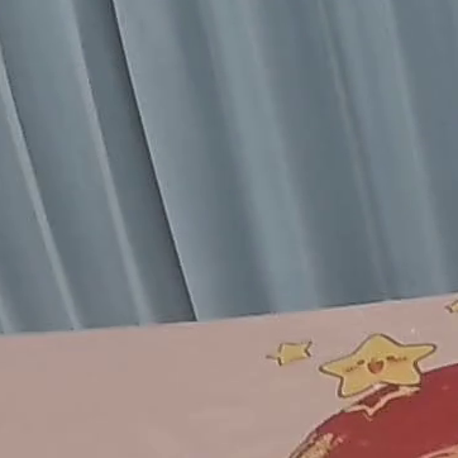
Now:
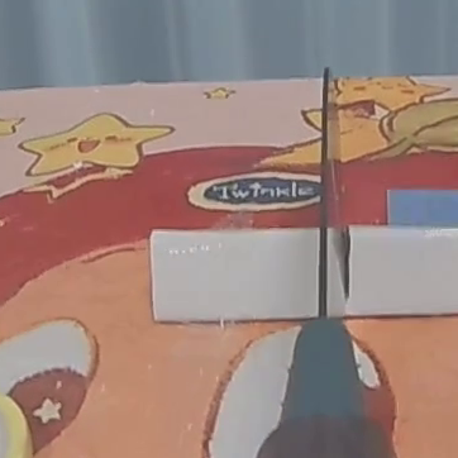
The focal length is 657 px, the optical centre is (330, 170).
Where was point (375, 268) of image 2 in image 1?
out of view
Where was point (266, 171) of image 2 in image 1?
out of view
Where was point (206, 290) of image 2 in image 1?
out of view
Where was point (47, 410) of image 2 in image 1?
out of view
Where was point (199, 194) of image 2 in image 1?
out of view
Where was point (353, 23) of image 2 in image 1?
out of view
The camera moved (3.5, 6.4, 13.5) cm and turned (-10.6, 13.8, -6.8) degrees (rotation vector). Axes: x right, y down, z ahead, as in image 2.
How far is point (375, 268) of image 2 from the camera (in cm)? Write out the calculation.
Match in image 1: out of view, so can't triangulate
Depth ≈ 19.5 cm
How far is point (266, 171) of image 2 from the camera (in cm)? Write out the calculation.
Match in image 1: out of view, so can't triangulate
Depth ≈ 29.8 cm
